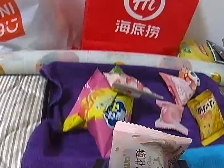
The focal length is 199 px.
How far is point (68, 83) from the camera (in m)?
0.34
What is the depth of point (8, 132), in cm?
24.1
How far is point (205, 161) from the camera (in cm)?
21.8
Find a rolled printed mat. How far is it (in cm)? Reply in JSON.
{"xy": [7, 62], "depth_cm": 29.6}
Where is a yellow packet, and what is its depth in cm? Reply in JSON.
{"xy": [207, 116], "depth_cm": 31.5}
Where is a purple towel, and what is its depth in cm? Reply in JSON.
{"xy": [60, 158], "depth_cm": 19.8}
